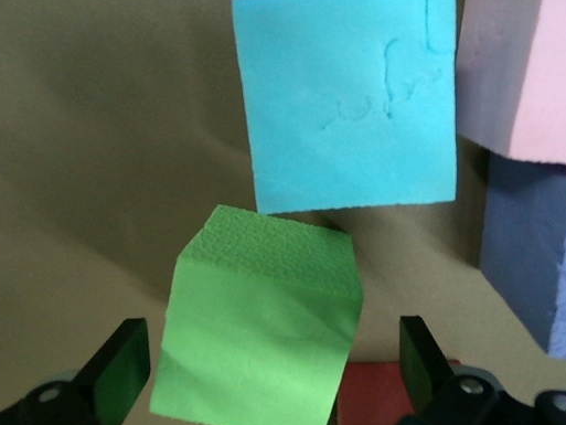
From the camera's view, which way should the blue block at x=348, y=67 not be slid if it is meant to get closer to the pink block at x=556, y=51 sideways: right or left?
Left

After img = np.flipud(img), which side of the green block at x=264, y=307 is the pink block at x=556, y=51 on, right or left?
Right

